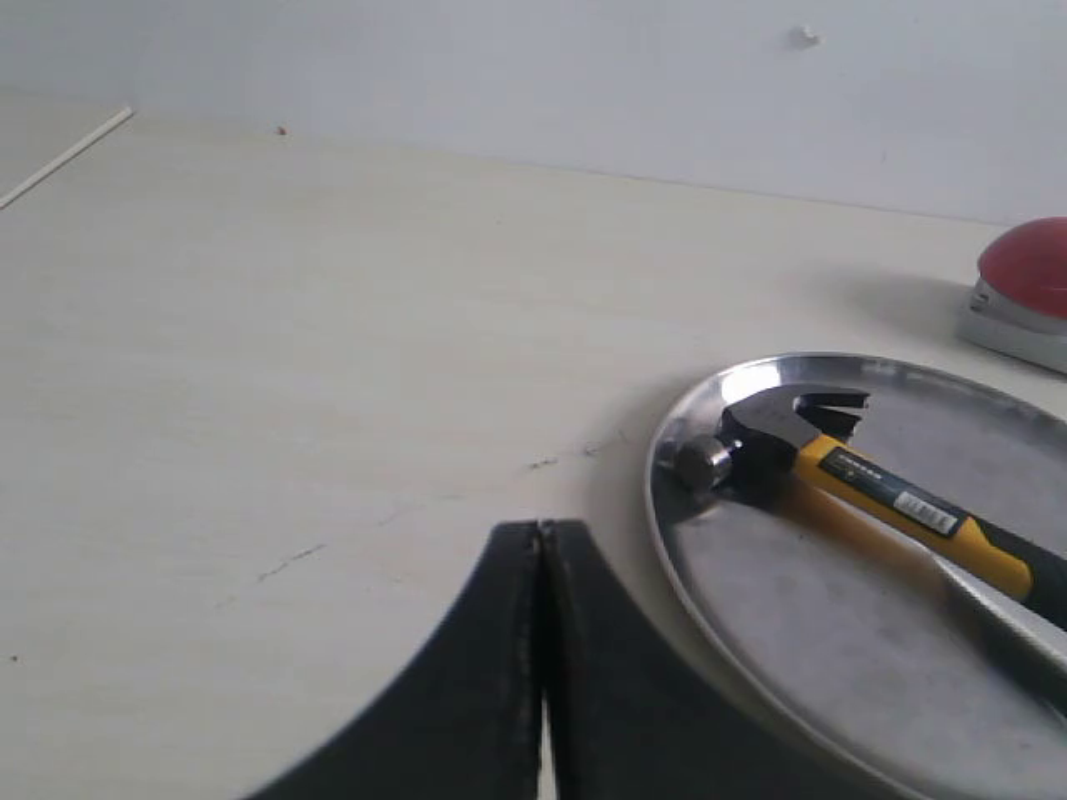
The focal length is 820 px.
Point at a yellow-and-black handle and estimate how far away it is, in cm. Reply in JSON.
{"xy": [1009, 562], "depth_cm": 28.7}
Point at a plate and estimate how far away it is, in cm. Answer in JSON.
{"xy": [839, 617], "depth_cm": 30.9}
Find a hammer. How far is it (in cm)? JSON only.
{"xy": [794, 429], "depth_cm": 36.1}
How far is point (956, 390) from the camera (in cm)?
43.1
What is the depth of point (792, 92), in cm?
61.7
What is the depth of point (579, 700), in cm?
7.2
